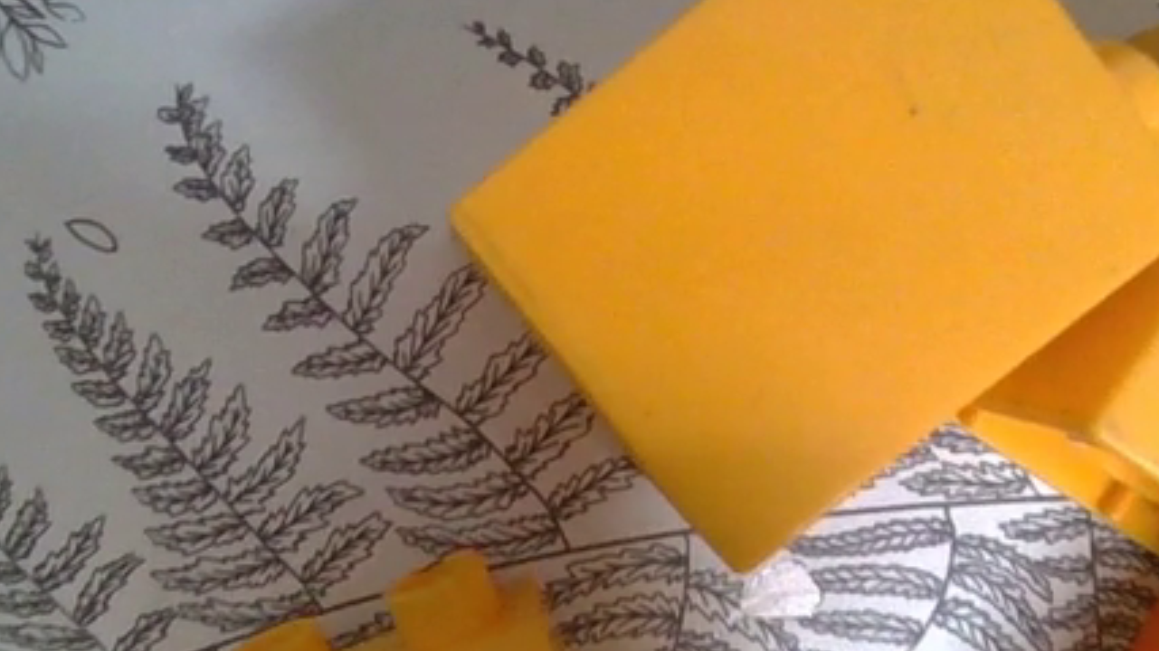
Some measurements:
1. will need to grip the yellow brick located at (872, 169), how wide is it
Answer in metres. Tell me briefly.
0.038m or so.
